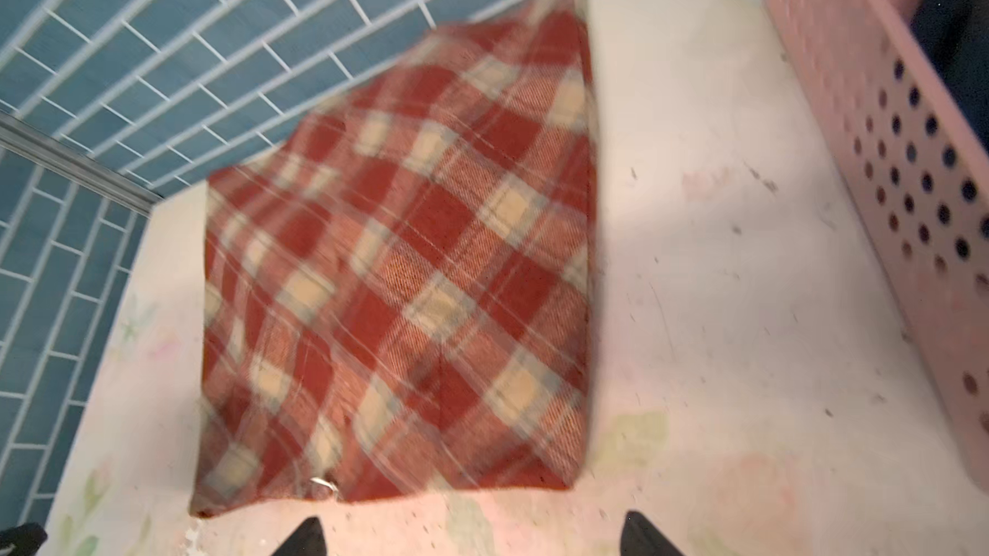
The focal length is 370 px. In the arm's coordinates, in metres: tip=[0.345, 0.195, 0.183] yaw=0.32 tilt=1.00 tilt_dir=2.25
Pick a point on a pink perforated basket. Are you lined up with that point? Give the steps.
Pink perforated basket: at (906, 148)
Spot straight below the gripper: (591, 517)
Gap right in the image ≈ 0.167 m
Gap up in the image ≈ 0.138 m
Image right, in the arm's axes = (cos(yaw), sin(yaw)) = (cos(0.32), sin(0.32)) = (0.949, 0.315)
Image up, in the arm's axes = (-sin(yaw), cos(yaw)) = (-0.315, 0.949)
Move = gap right × image right + gap up × image up = 0.167 × (0.949, 0.315) + 0.138 × (-0.315, 0.949) = (0.115, 0.184) m
Goal = tip + move = (0.345, 0.195) + (0.115, 0.184) = (0.460, 0.379) m
Distance to move = √(0.115² + 0.184²) = 0.217 m
Lined up (within 0.02 m)? 0.217 ≥ 0.02, so no
